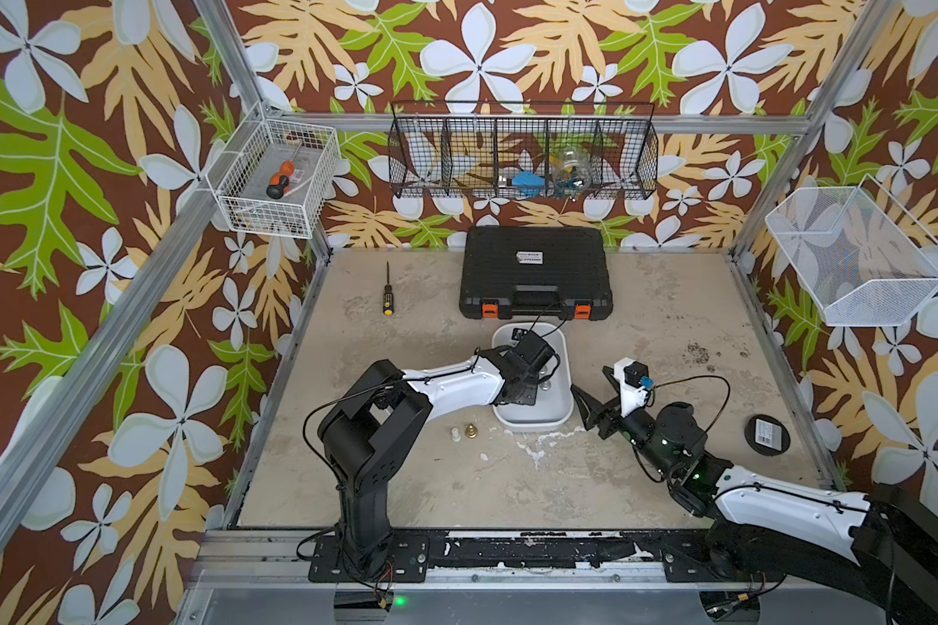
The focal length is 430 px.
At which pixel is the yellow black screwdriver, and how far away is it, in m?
(388, 293), 1.112 m
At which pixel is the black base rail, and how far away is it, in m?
(682, 556), 0.727 m
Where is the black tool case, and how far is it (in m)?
(518, 271), 1.104 m
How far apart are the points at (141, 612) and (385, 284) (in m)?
0.739
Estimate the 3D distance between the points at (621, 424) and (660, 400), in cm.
27.6
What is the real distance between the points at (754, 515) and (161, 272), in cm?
89.9
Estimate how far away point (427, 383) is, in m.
0.542
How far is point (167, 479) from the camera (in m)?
0.691
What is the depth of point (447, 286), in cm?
115.4
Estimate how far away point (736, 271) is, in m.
1.238
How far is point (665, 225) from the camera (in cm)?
120.0
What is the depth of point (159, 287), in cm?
63.7
